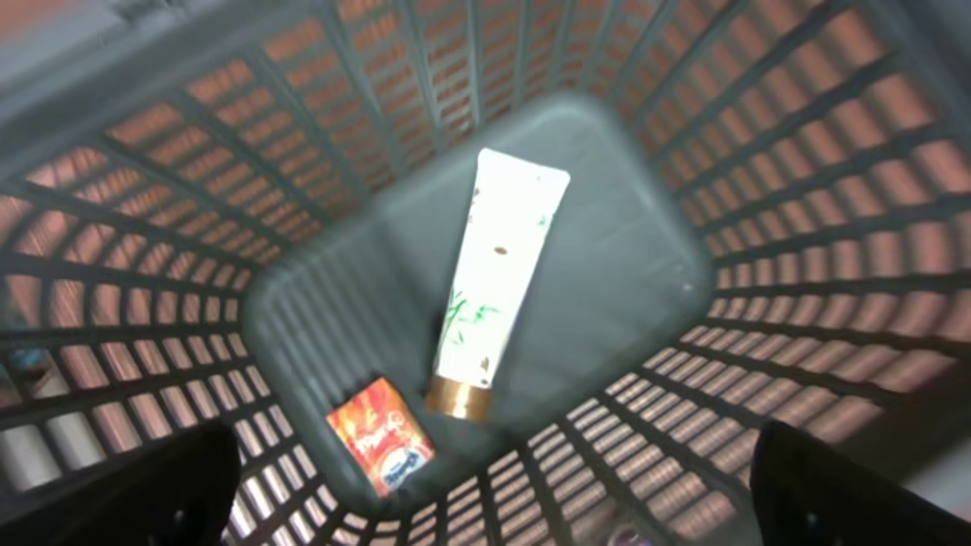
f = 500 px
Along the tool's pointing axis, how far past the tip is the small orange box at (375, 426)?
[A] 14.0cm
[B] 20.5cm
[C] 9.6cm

B

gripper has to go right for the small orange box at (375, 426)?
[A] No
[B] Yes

A

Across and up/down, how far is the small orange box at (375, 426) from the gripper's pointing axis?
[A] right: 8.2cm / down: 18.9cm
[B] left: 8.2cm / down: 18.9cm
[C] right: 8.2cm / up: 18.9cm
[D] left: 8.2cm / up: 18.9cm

B

